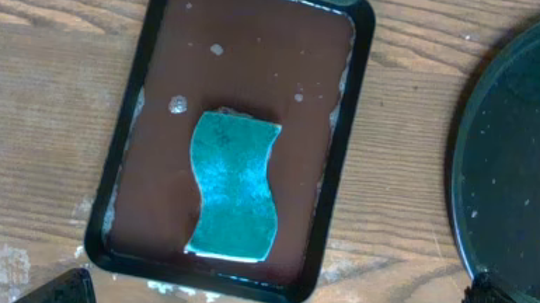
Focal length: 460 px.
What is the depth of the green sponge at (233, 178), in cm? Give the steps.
Real span ≈ 12.3 cm
Edges: (230, 259), (237, 115)
Span in pixels = √((237 − 230)² + (259 − 115)²) = 144 px
Distance from the camera = focal length × real span ÷ span in pixels = 460 × 12.3 ÷ 144 = 39.3 cm
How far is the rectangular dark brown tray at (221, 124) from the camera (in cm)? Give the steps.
Real span ≈ 19.3 cm
Edges: (124, 100), (343, 155)
Span in pixels = √((343 − 124)² + (155 − 100)²) = 226 px
Distance from the camera = focal length × real span ÷ span in pixels = 460 × 19.3 ÷ 226 = 39.3 cm
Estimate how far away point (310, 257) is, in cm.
39.8
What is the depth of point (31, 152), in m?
0.38
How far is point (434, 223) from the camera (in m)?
0.44
